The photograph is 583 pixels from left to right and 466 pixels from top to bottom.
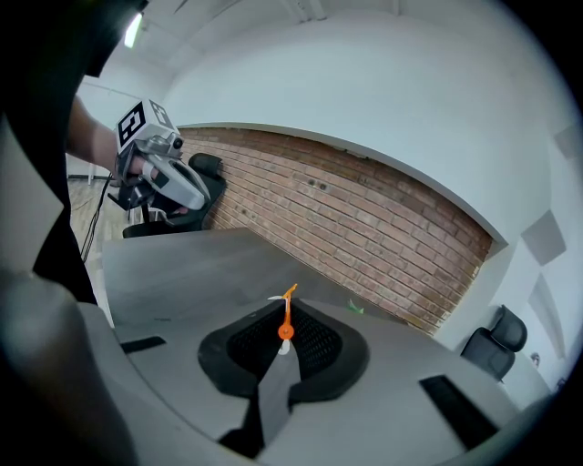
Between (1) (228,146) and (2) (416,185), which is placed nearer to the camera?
(2) (416,185)

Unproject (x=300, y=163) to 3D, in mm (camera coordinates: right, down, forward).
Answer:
(48, -409, 774)

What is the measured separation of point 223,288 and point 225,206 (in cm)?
82.0

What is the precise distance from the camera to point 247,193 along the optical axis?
37.21 inches

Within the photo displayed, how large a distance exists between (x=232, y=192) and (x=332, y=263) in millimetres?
879

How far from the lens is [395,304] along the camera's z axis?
23.96 inches

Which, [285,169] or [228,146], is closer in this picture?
[285,169]

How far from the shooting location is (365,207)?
25.77 inches

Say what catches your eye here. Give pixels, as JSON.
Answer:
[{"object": "stick", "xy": [287, 315]}]

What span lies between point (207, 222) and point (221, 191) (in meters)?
0.361

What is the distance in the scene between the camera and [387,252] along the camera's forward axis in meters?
0.623

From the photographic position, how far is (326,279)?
722mm

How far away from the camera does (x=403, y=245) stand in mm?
589

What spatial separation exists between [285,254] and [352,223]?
41.9 cm

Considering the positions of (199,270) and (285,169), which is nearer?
(199,270)

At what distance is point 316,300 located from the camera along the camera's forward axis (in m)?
0.528

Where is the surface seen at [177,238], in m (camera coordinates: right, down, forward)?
(-0.498, 0.028, 0.496)

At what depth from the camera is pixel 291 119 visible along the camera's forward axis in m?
0.632
